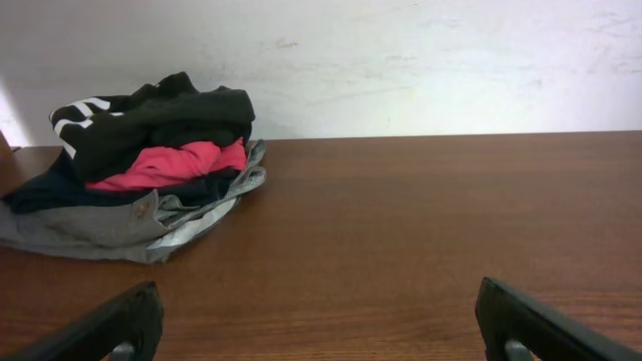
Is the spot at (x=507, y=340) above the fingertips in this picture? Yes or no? No
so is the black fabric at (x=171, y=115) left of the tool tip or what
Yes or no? Yes
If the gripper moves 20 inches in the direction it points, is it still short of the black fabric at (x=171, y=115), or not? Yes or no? No
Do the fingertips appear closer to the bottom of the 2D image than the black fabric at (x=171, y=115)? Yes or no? Yes
